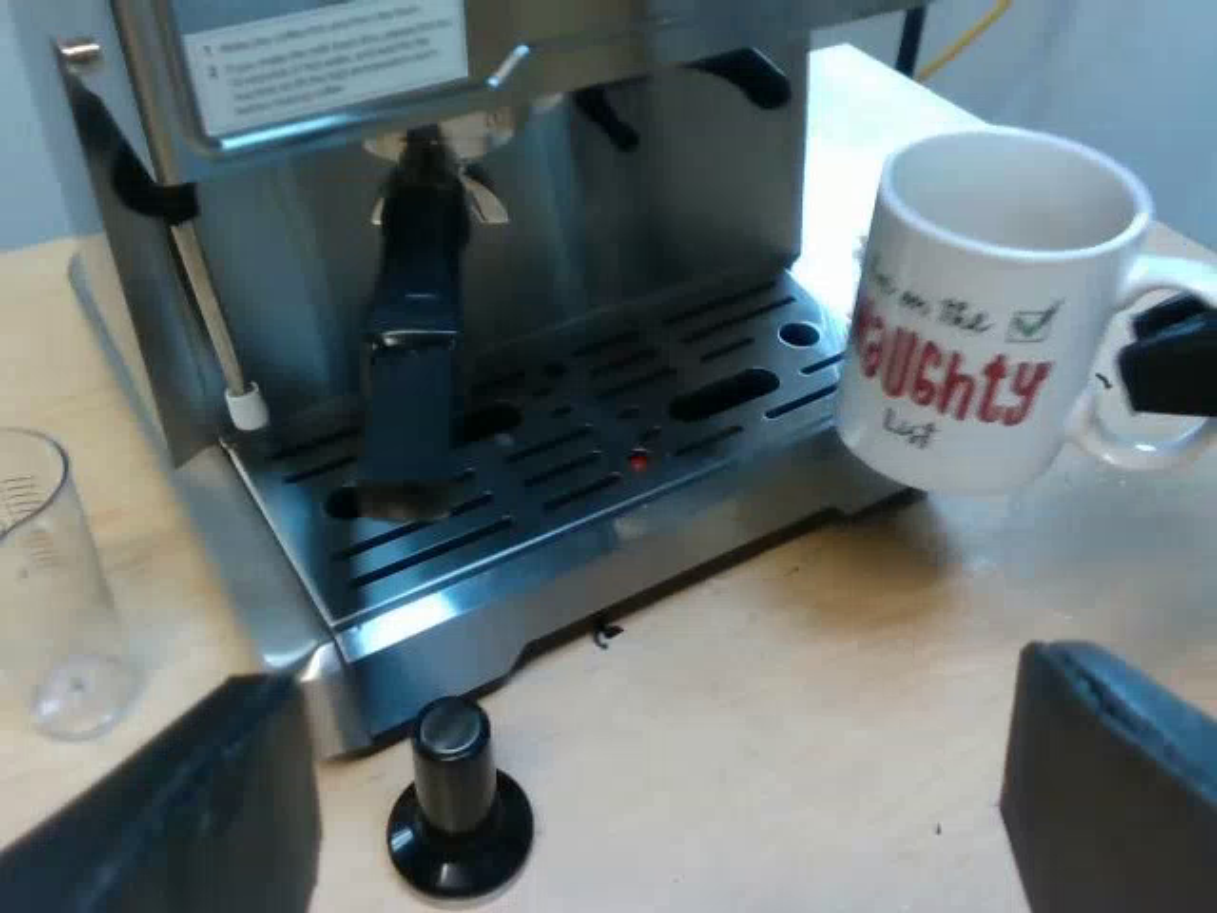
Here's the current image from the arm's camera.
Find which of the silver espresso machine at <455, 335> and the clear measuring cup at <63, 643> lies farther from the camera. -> In terms of distance to the camera, between the silver espresso machine at <455, 335> and the clear measuring cup at <63, 643> the larger belongs to the clear measuring cup.
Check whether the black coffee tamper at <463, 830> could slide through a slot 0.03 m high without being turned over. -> No.
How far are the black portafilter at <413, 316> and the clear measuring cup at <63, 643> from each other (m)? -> The distance from the black portafilter at <413, 316> to the clear measuring cup at <63, 643> is 0.197 m.
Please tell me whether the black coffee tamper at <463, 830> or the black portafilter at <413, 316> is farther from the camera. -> Of the black coffee tamper at <463, 830> and the black portafilter at <413, 316>, the one farther from the camera is the black coffee tamper.
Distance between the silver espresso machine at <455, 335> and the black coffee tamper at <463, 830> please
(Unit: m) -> Taking depth into account, the silver espresso machine at <455, 335> and the black coffee tamper at <463, 830> are 0.174 m apart.
